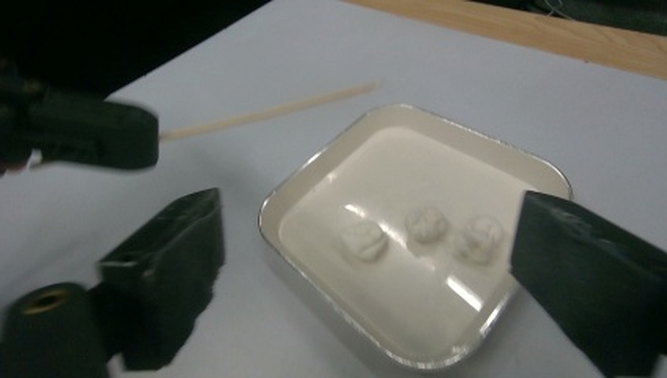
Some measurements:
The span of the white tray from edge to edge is 6 inches.
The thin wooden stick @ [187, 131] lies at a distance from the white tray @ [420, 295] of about 10 inches.
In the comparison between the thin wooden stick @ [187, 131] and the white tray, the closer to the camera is the white tray.
